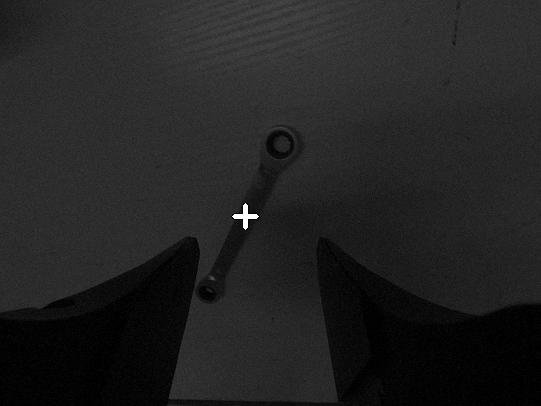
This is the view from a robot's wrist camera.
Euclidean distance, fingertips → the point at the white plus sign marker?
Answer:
67 millimeters
